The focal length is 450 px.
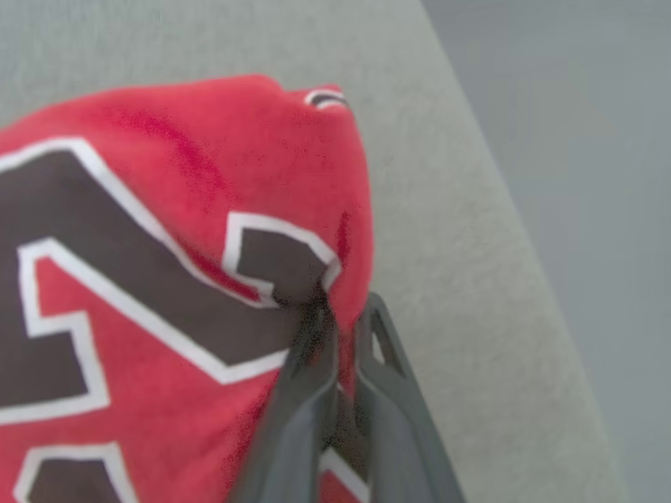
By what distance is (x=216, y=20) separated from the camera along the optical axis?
20.8cm

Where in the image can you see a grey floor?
(660, 176)

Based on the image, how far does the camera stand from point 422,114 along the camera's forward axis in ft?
0.648

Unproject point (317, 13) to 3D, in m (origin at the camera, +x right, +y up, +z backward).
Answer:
(-0.009, 0.118, -0.215)

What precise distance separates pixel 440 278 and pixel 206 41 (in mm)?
151

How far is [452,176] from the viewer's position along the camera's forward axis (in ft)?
0.615

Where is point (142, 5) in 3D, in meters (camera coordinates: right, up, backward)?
(-0.092, 0.118, -0.205)

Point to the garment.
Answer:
(165,131)

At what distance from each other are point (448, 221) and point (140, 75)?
0.147 meters

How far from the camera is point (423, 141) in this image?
0.193 meters

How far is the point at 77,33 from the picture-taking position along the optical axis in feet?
0.638

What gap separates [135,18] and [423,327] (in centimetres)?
19.0

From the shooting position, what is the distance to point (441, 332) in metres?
0.164

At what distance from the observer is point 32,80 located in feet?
0.599

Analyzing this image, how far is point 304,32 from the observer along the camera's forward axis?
0.210 meters
